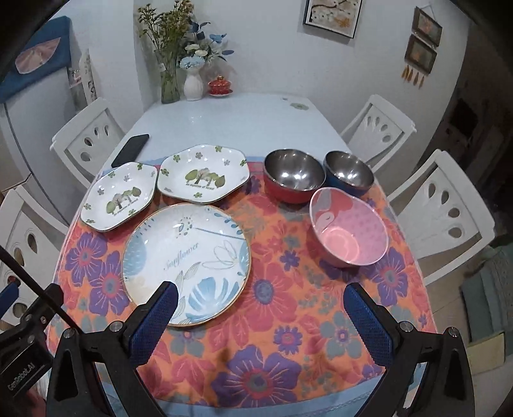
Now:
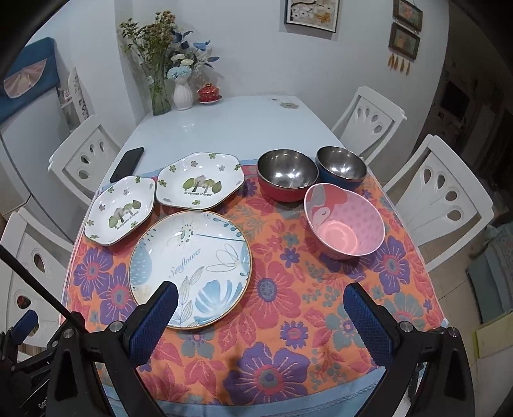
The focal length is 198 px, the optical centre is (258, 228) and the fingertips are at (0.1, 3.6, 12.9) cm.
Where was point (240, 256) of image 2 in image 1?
[239, 255]
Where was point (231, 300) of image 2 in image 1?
[226, 300]
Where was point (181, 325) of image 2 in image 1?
[173, 322]
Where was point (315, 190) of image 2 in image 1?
[321, 194]
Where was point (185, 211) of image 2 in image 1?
[186, 203]
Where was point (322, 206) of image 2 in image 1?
[326, 210]
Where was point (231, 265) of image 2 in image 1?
[229, 263]
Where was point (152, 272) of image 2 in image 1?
[146, 263]
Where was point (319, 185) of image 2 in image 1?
[325, 189]
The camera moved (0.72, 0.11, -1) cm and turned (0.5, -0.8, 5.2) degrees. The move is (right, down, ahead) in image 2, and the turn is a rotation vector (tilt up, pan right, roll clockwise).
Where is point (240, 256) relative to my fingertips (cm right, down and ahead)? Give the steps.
In image 1: (239, 255)
Lens distortion: small
With the camera's turn undone = (239, 255) rotated by (-0.5, 0.8, -5.2) degrees = (244, 258)
Disparity in x = 244 - 240 = 4 px, too small to triangulate
Depth by eye ≈ 30.4 cm
Right of the camera ≈ -2.7 cm
Down from the camera ≈ 4.5 cm
From the fingertips = (right, down, depth) - fingertips = (-2.7, 4.5, 30.4) - (0.1, 3.6, 12.9) = (-2.8, 0.9, 17.5) cm
Between the fingers? no
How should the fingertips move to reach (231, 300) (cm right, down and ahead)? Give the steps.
In image 1: (226, 300)
Lens distortion: small
With the camera's turn undone = (226, 300) rotated by (-0.5, 0.8, -5.2) degrees = (235, 304)
Disparity in x = 235 - 231 = 4 px, too small to triangulate
Depth by eye ≈ 26.0 cm
Right of the camera ≈ -3.7 cm
Down from the camera ≈ 10.1 cm
From the fingertips = (right, down, depth) - fingertips = (-3.7, 10.1, 26.0) - (0.1, 3.6, 12.9) = (-3.8, 6.5, 13.1) cm
Between the fingers? no
